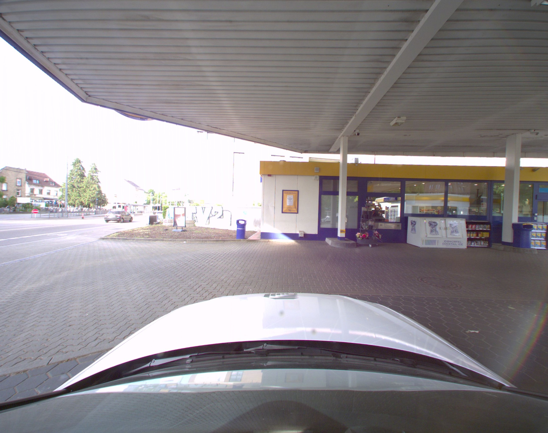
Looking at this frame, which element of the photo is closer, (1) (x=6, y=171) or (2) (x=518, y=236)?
(2) (x=518, y=236)

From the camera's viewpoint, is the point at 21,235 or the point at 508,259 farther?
the point at 21,235

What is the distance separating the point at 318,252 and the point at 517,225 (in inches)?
310

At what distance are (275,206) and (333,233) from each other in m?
2.90

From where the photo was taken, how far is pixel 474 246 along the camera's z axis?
338 inches

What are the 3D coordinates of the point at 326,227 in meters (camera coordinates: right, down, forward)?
(2.25, 0.55, 9.37)

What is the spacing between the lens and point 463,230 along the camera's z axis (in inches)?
325

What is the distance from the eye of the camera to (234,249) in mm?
7682

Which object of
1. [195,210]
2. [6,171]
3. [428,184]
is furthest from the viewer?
[6,171]

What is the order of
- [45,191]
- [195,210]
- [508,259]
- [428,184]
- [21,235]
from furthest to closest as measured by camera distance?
[45,191], [195,210], [21,235], [428,184], [508,259]

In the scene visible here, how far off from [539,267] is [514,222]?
312 cm

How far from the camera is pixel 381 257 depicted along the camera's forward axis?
6544 mm

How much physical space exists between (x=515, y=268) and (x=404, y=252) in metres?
2.61

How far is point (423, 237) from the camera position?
823 centimetres

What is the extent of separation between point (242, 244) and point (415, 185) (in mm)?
9759

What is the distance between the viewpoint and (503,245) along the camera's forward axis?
26.8 feet

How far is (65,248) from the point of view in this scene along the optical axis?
8.86m

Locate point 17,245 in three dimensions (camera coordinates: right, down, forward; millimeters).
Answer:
(-12194, 1390, 9597)

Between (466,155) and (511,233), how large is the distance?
4.43 metres

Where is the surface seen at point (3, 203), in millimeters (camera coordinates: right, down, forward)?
(-50947, -2176, 38042)

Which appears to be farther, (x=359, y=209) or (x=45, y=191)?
(x=45, y=191)

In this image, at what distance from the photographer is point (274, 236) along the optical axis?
9.39m

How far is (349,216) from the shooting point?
30.7ft
